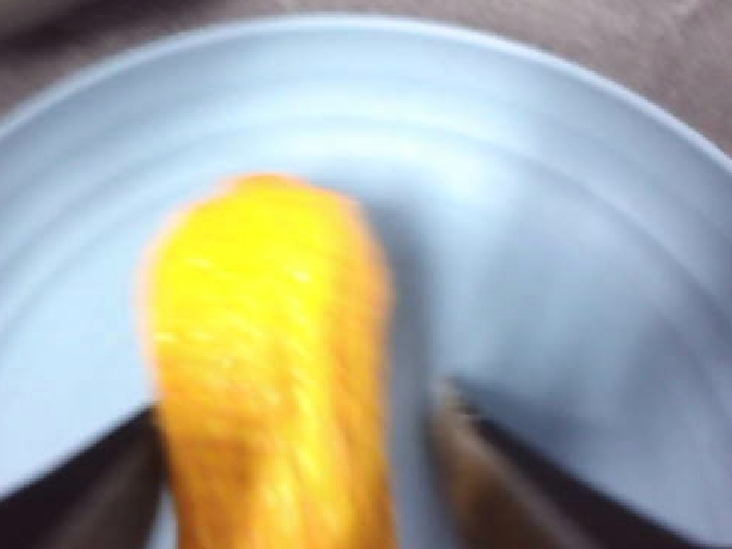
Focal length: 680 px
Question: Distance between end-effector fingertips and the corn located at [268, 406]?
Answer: Around 3.1 cm to the corn located at [268, 406].

